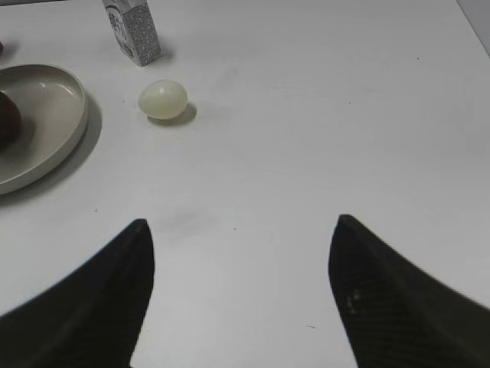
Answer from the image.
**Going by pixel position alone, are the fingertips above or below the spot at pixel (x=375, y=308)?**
above

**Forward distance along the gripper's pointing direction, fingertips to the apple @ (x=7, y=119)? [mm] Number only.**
308

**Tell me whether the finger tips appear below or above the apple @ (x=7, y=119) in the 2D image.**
below

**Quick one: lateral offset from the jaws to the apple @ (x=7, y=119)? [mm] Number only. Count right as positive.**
-253

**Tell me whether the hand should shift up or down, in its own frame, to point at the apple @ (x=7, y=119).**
down

